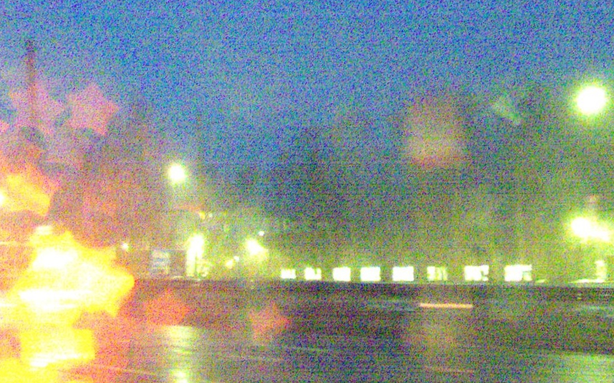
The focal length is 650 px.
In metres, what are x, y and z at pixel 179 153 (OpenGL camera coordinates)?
(-14.77, 4.24, -75.73)

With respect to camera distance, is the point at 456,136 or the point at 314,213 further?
the point at 314,213

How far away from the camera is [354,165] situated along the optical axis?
58.0 m

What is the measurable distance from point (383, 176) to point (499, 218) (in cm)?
1764

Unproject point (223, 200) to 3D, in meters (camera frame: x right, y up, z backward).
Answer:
(-9.63, -1.06, -74.82)

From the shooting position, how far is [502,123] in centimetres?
4599

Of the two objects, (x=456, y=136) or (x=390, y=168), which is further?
(x=390, y=168)

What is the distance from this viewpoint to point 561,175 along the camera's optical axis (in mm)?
44065

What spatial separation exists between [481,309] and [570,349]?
4.31m

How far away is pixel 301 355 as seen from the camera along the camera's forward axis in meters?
11.4

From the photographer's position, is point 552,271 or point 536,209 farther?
point 536,209

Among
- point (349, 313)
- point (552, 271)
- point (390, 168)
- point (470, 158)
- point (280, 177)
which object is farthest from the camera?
point (280, 177)

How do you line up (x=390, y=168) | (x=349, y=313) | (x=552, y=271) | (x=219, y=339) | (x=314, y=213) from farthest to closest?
(x=390, y=168)
(x=314, y=213)
(x=552, y=271)
(x=349, y=313)
(x=219, y=339)

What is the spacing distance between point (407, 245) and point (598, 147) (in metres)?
17.6

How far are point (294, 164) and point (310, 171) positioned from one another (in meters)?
2.03

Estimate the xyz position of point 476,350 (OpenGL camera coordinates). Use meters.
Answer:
(3.12, -2.84, -11.81)

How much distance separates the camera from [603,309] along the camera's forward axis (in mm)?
14723

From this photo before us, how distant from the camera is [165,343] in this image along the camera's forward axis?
545 inches

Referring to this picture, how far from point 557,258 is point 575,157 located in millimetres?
6895

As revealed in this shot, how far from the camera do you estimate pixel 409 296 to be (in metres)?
20.9

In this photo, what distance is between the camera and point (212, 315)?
18084 millimetres

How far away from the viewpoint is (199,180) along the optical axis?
74398mm

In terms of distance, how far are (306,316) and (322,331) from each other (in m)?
1.65
